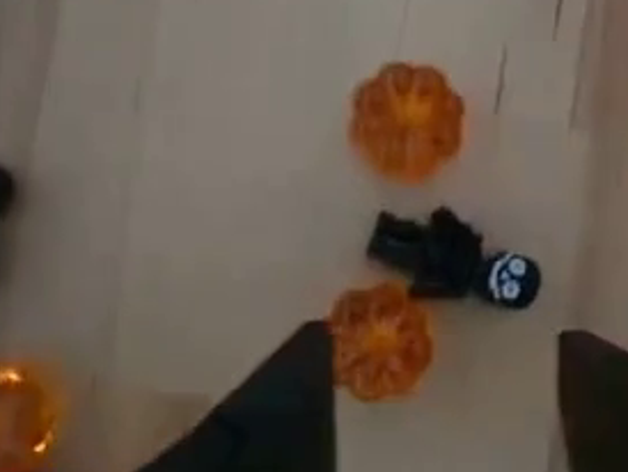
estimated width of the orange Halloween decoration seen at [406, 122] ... 22 millimetres.
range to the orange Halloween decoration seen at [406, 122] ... 155 millimetres.
